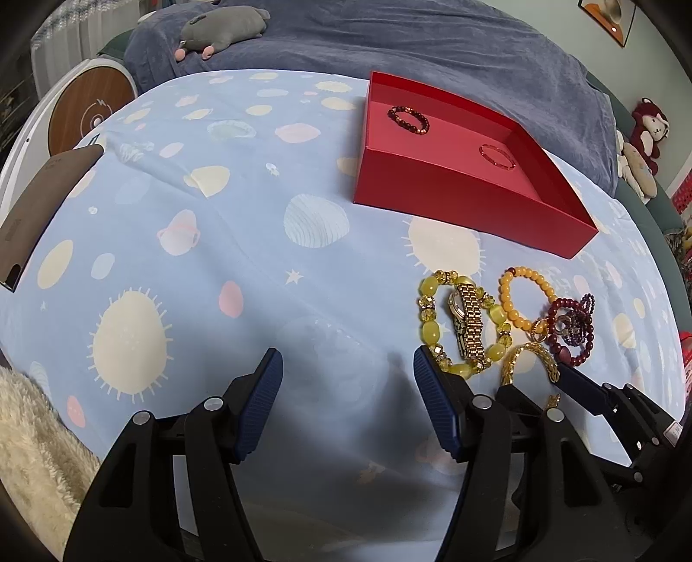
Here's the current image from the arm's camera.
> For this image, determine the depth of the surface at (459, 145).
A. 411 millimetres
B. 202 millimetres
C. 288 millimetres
C
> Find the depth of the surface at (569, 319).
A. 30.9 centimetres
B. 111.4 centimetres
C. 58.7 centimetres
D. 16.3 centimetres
D
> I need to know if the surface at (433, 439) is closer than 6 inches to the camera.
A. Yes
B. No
A
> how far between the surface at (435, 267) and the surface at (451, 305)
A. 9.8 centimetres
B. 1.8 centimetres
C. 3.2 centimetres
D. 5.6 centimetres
C
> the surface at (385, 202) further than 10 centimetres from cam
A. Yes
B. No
A
